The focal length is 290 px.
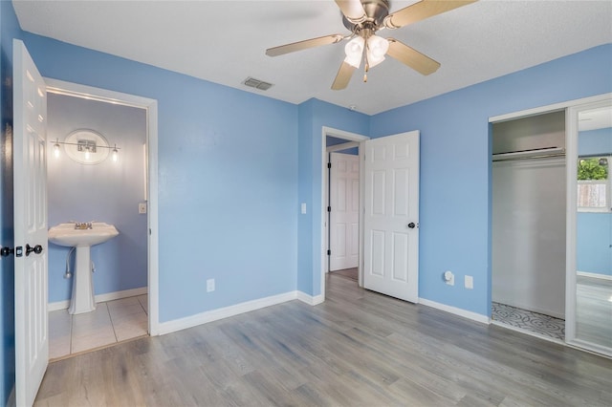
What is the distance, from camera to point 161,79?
2.67m

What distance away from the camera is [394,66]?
2.62 meters

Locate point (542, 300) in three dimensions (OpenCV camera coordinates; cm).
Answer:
(257, 106, 313)

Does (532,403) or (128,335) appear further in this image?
(128,335)

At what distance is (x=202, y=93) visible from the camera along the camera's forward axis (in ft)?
9.56

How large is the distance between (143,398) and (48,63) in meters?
2.51

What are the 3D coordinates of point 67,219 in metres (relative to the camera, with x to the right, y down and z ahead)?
(-2.80, 0.19, 3.37)

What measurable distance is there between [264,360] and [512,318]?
8.57ft

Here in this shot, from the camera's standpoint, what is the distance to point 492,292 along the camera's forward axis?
11.5 feet

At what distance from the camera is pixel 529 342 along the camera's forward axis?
8.29 feet

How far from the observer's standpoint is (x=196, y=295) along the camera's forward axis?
9.48 ft

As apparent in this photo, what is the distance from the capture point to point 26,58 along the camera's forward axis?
1613 millimetres

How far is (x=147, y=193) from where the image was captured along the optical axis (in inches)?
105

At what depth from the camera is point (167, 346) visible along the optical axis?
2.45 m

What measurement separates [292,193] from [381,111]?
66.1 inches

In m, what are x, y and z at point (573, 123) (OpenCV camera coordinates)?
(2.27, -0.68, 2.45)

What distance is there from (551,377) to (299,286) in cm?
244

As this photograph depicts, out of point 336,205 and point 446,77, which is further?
point 336,205

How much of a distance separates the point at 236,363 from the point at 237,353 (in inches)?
5.5

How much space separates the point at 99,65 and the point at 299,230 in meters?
2.55

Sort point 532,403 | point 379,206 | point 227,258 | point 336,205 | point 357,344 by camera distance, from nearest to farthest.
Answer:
point 532,403, point 357,344, point 227,258, point 379,206, point 336,205

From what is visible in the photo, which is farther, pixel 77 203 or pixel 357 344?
pixel 77 203

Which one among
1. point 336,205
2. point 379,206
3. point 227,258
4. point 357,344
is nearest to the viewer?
point 357,344
